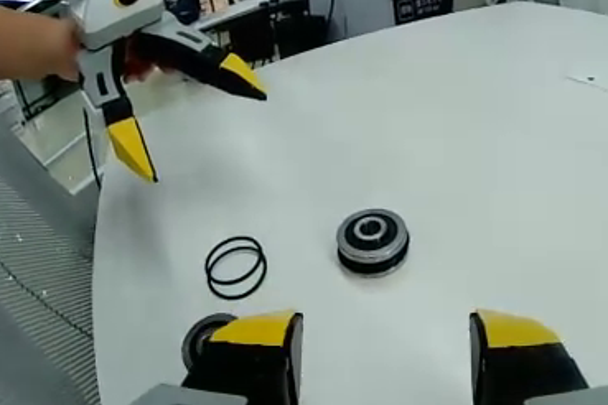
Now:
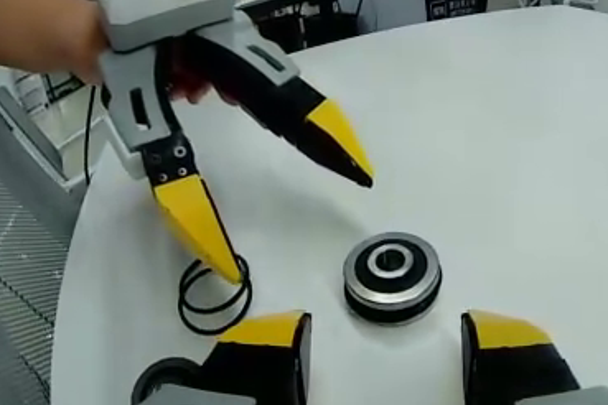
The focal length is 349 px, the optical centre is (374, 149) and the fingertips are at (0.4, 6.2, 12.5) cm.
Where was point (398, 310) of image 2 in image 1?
[378, 263]
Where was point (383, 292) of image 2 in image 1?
[365, 250]
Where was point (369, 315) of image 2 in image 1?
[356, 268]
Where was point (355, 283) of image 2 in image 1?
[345, 245]
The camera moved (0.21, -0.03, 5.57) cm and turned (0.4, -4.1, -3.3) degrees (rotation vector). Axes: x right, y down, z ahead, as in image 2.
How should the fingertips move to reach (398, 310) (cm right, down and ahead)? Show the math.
Same point in image 1: (378, 263)
Lens distortion: too large to triangulate
Depth ≈ 12.8 cm
Right of the camera ≈ 1.0 cm
Down from the camera ≈ 6.4 cm
From the fingertips = (right, down, depth) - fingertips = (1.0, 6.4, 12.8) - (0.4, 6.2, 12.5) = (0.6, 0.2, 0.3) cm
If I closed now, would that point be between the fingertips? yes
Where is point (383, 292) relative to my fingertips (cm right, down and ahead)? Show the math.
Same point in image 1: (365, 250)
Lens distortion: too large to triangulate
Depth ≈ 13.2 cm
Right of the camera ≈ 0.3 cm
Down from the camera ≈ 5.7 cm
From the fingertips = (right, down, depth) - fingertips = (0.3, 5.7, 13.2) - (0.4, 6.2, 12.5) = (-0.1, -0.5, 0.7) cm
If I closed now, would that point be between the fingertips? maybe
